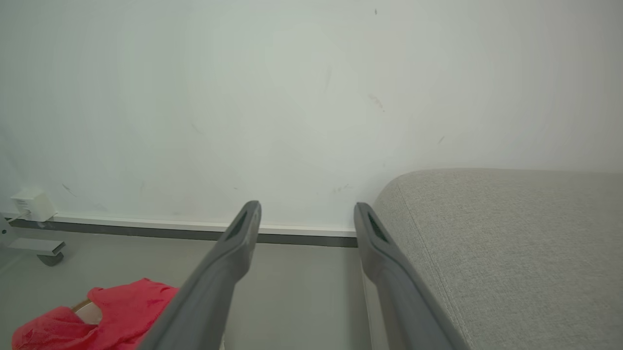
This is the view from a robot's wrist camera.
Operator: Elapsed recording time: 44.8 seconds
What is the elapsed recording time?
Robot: 44.8 seconds.
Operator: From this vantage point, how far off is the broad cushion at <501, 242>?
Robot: About 263 millimeters
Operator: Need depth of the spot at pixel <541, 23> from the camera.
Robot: About 410 millimeters
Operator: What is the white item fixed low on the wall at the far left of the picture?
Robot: A small box, possibly an electrical outlet.
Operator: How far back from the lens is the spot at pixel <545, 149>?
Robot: About 537 millimeters
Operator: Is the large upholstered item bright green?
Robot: No, it is grey.
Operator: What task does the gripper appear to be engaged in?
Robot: Possibly picking up cloth from the floor.
